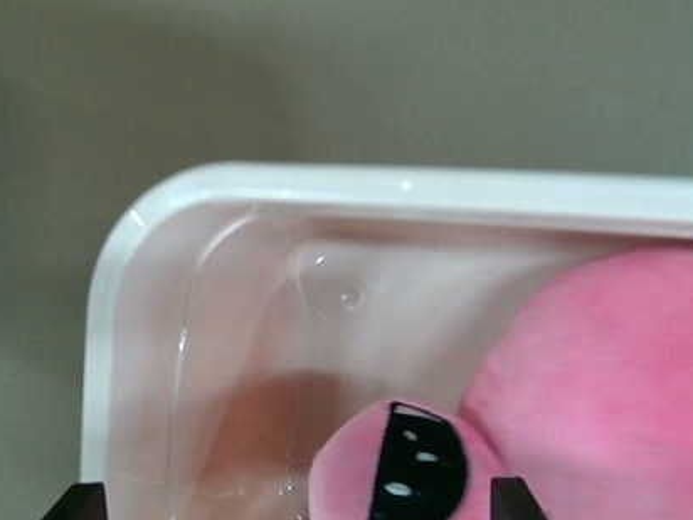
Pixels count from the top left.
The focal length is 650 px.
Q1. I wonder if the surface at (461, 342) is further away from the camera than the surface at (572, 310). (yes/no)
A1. Yes

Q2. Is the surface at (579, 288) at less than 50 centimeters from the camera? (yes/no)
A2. Yes

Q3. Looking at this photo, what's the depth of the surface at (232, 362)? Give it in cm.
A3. 32.9 centimeters

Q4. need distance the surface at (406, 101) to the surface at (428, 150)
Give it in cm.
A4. 2.9 centimeters

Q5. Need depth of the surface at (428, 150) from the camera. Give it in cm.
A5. 34.6 centimeters

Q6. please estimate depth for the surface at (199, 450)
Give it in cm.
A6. 30.6 centimeters

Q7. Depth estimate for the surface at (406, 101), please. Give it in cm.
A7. 34.8 centimeters

